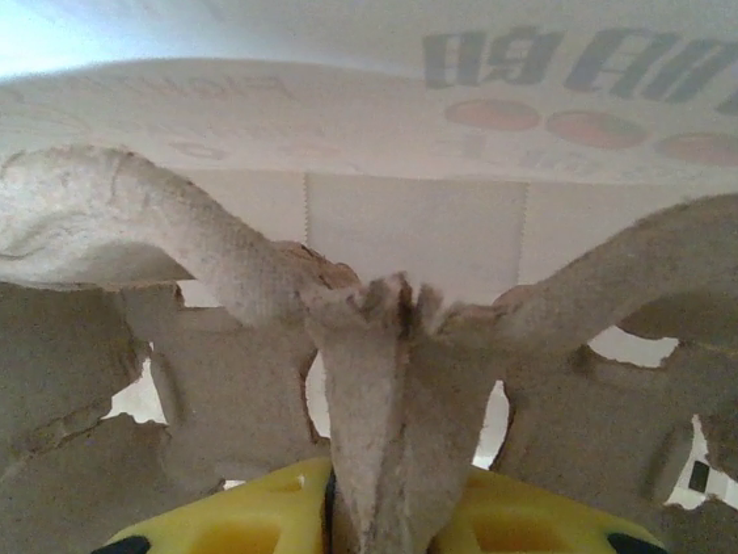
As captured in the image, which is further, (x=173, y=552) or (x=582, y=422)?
(x=582, y=422)

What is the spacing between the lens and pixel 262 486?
76 millimetres

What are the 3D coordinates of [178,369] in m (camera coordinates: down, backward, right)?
(0.021, -0.115, -0.043)

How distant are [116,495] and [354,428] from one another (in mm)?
88

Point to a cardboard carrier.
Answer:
(378, 353)

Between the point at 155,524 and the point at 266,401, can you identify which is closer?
the point at 155,524

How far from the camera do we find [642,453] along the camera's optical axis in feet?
0.332

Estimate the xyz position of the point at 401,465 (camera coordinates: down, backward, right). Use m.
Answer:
(0.023, -0.062, 0.004)

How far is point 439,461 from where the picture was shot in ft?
0.207

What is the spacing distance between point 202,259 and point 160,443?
0.079 metres

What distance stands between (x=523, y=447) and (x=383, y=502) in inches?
2.07

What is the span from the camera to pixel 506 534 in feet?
0.227

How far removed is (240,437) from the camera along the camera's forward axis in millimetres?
117

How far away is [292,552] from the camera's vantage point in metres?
0.059

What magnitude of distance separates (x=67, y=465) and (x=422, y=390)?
0.311 ft

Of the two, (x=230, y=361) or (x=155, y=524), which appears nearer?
(x=155, y=524)

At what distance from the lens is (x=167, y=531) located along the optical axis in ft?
0.209

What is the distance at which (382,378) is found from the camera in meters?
0.063
